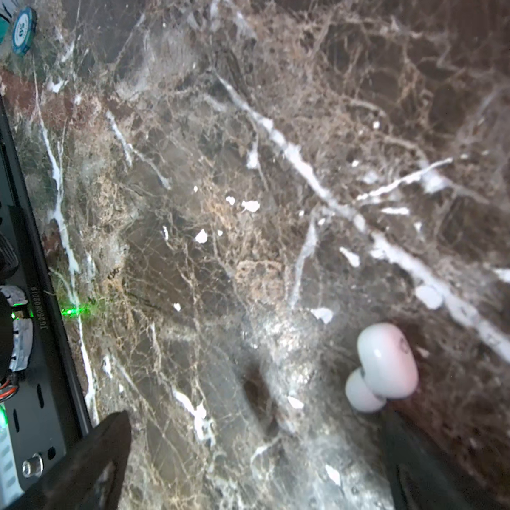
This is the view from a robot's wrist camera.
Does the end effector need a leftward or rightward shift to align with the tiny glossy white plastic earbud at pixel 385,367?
Right

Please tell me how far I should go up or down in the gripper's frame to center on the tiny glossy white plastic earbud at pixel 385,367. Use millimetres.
Up 18 mm

